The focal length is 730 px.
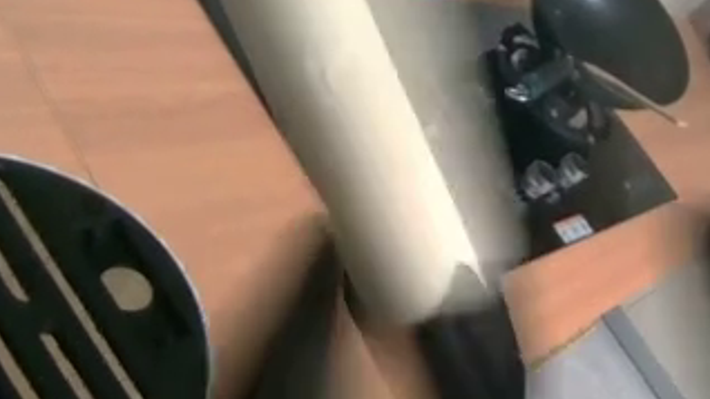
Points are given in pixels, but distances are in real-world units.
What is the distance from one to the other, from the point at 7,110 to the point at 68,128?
0.120 ft

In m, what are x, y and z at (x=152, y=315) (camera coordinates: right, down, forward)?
(-0.069, 0.042, 0.269)

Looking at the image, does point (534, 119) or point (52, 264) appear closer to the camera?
point (52, 264)

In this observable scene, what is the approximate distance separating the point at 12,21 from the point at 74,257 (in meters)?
0.368

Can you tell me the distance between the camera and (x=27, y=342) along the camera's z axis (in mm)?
240

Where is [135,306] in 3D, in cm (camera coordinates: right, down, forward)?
(-7.5, 3.8, 26.9)

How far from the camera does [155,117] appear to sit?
1.956ft

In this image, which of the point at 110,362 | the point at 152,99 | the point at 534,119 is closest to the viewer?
the point at 110,362

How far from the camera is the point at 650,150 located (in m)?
1.059

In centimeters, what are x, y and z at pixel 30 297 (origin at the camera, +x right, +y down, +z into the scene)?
(-10.2, 3.2, 25.0)

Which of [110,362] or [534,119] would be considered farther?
[534,119]

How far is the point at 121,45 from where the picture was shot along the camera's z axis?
0.619 metres

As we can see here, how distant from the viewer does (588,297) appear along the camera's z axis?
30.18 inches

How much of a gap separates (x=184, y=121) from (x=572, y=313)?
42.2 centimetres

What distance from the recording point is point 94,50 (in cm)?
60.1

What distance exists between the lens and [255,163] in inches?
24.63

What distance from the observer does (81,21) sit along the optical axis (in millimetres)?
610

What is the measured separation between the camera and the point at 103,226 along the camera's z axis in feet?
0.920

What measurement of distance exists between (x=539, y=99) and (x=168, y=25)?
1.369ft

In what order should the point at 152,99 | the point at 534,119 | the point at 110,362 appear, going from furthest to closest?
the point at 534,119, the point at 152,99, the point at 110,362

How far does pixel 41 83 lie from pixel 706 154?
1.034 meters

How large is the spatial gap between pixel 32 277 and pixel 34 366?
0.031m

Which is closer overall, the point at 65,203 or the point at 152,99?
the point at 65,203
